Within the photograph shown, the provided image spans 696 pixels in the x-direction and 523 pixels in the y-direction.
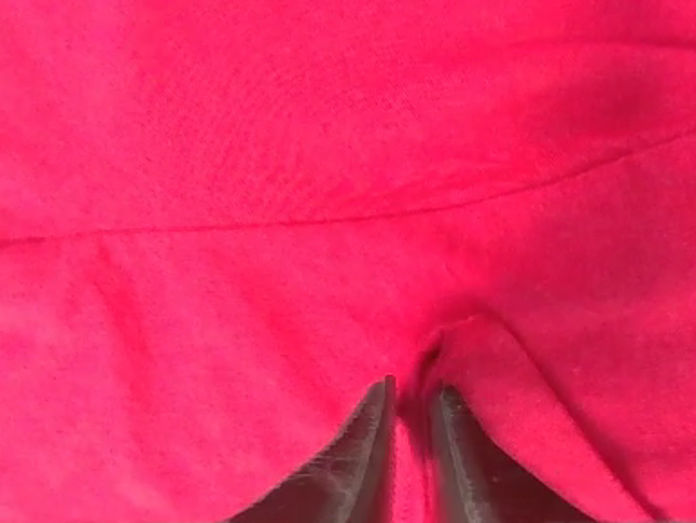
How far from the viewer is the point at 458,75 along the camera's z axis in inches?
5.62

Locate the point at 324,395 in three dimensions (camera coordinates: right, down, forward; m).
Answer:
(-0.005, 0.033, 0.172)

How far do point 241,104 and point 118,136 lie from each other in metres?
0.033

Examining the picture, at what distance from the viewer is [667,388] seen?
144mm

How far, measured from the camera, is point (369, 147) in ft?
0.502

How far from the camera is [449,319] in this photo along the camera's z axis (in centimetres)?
15.7

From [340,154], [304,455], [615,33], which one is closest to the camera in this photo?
[615,33]

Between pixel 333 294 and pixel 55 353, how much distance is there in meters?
0.083

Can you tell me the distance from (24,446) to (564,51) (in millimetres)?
181

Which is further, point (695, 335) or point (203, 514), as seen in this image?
point (203, 514)

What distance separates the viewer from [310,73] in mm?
153

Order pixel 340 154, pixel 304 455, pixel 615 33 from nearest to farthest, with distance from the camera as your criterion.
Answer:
pixel 615 33 < pixel 340 154 < pixel 304 455

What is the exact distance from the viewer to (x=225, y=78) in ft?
0.523

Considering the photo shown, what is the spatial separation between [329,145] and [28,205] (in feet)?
0.268

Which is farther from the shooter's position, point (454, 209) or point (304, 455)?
point (304, 455)

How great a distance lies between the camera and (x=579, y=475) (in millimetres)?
154

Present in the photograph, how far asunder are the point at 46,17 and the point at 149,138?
35mm

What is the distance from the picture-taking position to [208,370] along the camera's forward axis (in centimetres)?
18.2

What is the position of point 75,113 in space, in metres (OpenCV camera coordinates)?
(-0.063, -0.034, 0.174)

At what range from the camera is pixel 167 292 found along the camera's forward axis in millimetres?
179

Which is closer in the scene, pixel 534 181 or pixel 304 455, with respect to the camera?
pixel 534 181

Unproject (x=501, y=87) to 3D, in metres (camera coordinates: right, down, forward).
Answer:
(0.031, -0.035, 0.141)

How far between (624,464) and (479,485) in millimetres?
79
